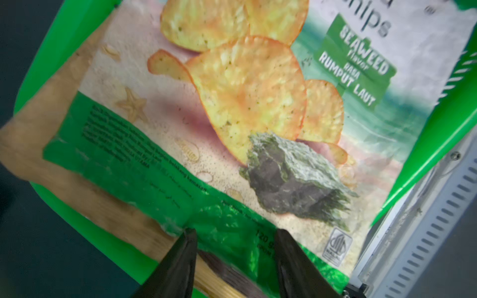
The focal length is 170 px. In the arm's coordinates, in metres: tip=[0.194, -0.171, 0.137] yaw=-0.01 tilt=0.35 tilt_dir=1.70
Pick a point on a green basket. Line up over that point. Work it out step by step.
Green basket: pixel (82, 15)
Where the gripper would land: (236, 239)
Error right in the picture ≈ -0.111 m
Error up in the picture ≈ 0.134 m
Picture right, in the arm's axes = (cos(yaw), sin(yaw)) = (cos(-0.01), sin(-0.01)) = (1.000, -0.010)
Picture up, in the arm's axes = (-sin(yaw), cos(yaw)) = (0.010, 1.000)
Move = error right · picture right + error up · picture up = -0.111 · (1.000, -0.010) + 0.134 · (0.010, 1.000) = (-0.110, 0.135) m
New position = tip + move = (0.194, -0.171) + (-0.110, 0.135) = (0.084, -0.036) m
Length of the move = √((-0.110)² + 0.135²) = 0.174 m
Lined up before the move (within 0.02 m)? 0.174 ≥ 0.02, so no
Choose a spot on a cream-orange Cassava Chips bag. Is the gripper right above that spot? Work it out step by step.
Cream-orange Cassava Chips bag: pixel (249, 113)
Where the gripper would land: (236, 239)
Error right in the picture ≈ 0.007 m
Error up in the picture ≈ 0.067 m
Picture right, in the arm's axes = (cos(yaw), sin(yaw)) = (cos(-0.01), sin(-0.01)) = (1.000, -0.010)
Picture up, in the arm's axes = (-sin(yaw), cos(yaw)) = (0.010, 1.000)
Move = error right · picture right + error up · picture up = 0.007 · (1.000, -0.010) + 0.067 · (0.010, 1.000) = (0.008, 0.067) m
New position = tip + move = (0.194, -0.171) + (0.008, 0.067) = (0.202, -0.104) m
Length of the move = √(0.008² + 0.067²) = 0.067 m
Lined up (within 0.02 m)? 0.067 ≥ 0.02, so no
